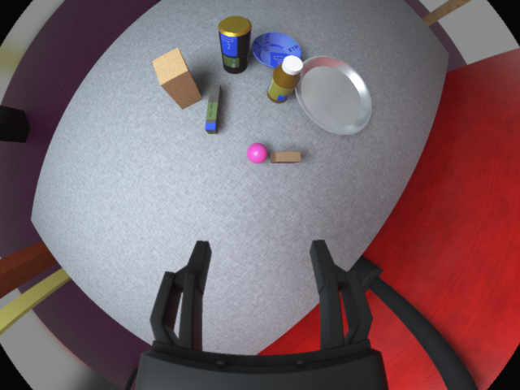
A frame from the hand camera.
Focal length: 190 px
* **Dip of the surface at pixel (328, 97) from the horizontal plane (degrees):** 0
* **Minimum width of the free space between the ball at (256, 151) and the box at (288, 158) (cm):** 0.7
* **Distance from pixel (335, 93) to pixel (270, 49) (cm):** 17.8
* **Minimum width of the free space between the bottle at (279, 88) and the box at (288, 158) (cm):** 10.9
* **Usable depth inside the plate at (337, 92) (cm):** 1.8
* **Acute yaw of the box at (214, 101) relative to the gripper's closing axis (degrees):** 86
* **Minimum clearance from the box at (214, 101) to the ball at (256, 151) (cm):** 6.7
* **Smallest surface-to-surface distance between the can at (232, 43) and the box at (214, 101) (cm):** 4.8
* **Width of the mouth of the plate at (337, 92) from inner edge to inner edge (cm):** 19.2
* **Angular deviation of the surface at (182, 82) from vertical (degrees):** 0
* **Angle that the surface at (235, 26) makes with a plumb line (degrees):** 90
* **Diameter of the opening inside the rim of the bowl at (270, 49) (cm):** 10.1
